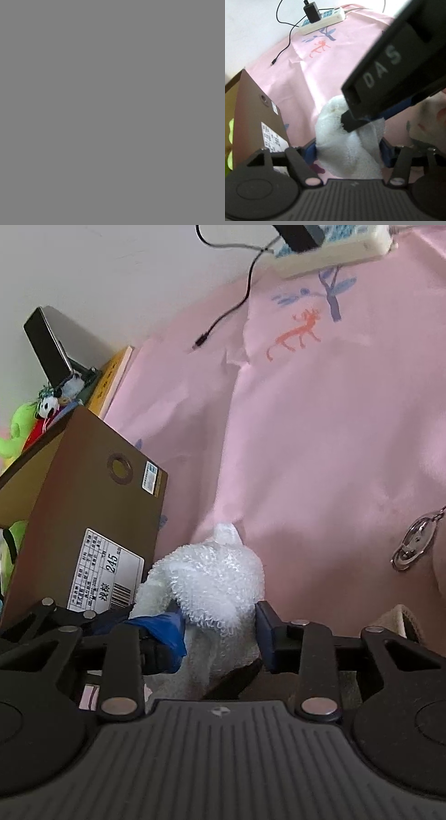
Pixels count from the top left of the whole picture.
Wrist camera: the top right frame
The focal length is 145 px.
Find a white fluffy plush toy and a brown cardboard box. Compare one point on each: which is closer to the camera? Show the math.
White fluffy plush toy: at (343, 150), depth ≈ 11.4 cm
Brown cardboard box: at (254, 111), depth ≈ 14.4 cm
Comparison: 11.4 < 14.4
Closer: white fluffy plush toy
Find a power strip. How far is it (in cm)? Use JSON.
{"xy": [322, 20], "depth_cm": 40.6}
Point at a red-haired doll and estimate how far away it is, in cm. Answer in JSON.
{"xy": [438, 123], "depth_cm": 11.8}
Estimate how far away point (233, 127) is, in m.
0.09
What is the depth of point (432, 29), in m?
0.03
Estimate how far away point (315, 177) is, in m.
0.06
